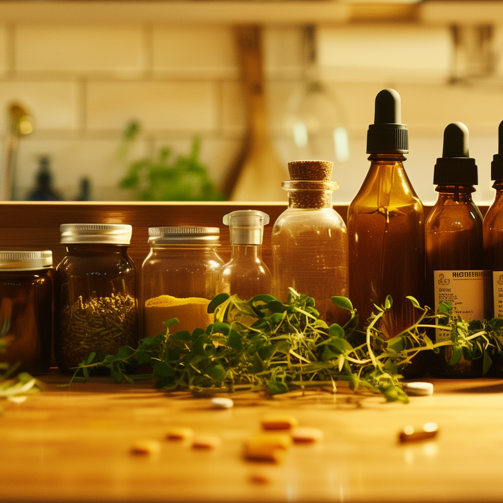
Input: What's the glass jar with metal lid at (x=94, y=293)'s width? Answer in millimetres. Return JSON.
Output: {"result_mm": 46}
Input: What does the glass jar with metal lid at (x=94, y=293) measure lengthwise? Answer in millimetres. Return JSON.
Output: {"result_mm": 86}
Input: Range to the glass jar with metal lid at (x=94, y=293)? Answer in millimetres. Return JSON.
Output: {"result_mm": 707}
